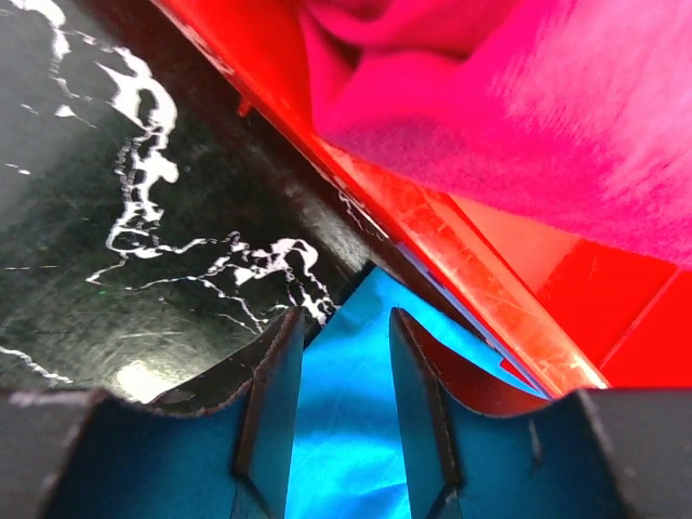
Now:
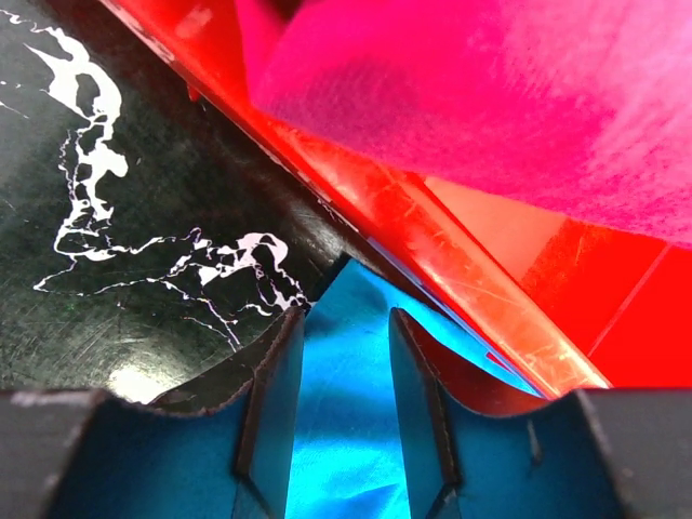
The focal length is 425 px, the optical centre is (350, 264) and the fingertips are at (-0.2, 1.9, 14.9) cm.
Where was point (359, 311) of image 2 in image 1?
[381, 316]
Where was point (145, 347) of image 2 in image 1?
[182, 340]
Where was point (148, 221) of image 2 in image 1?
[193, 223]
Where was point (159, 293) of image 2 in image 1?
[198, 290]
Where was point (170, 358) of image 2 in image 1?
[204, 351]
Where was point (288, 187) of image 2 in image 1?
[320, 197]
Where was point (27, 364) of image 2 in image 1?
[77, 350]
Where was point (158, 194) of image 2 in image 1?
[203, 199]
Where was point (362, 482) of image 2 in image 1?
[376, 480]
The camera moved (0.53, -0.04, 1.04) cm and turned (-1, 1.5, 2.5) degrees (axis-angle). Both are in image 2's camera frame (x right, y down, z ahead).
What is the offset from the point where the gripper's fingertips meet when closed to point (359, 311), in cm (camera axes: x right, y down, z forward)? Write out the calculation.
In image 1: (381, 316)
Lens distortion: small
With the camera's turn undone = (381, 316) rotated by (1, -1.5, -2.5) degrees = (372, 307)
Shift in x = 372 - 359 = 13 px
Pixels from centre = 372 - 350 = 22 px
Depth = (focal length × move right - pixels from centre × move ahead) / shift = (425 × 0.53 - 22 × 1.04) / 13 = (225.25 - 22.88) / 13 = 202.37 / 13 = 15.6 cm
Right of the camera = (x - centre x) × depth / focal length = (359 - 350) × 15.6 / 425 = 0.3 cm
Down from the camera = (y - centre y) × depth / focal length = (311 - 264) × 15.6 / 425 = 1.7 cm
From the fingertips = (right, down, depth) - fingertips = (0.3, 1.7, 15.6) - (-0.2, 1.9, 14.9) = (0.5, -0.2, 0.7) cm
Between the fingers? maybe
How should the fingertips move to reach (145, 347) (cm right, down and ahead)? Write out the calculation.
In image 1: (182, 340)
Lens distortion: small
With the camera's turn undone = (182, 340) rotated by (1, -1.5, -2.5) degrees = (173, 341)
Shift in x = 173 - 145 = 28 px
Pixels from centre = 173 - 350 = -177 px
Depth = (focal length × move right - pixels from centre × move ahead) / shift = (425 × 0.53 - (-177) × 1.04) / 28 = (225.25 - (-184.08)) / 28 = 409.33 / 28 = 14.6 cm
Right of the camera = (x - centre x) × depth / focal length = (145 - 350) × 14.6 / 425 = -7.0 cm
Down from the camera = (y - centre y) × depth / focal length = (347 - 264) × 14.6 / 425 = 2.9 cm
From the fingertips = (right, down, depth) - fingertips = (-7.0, 2.9, 14.6) - (-0.2, 1.9, 14.9) = (-6.8, 1.0, -0.3) cm
Between the fingers? no
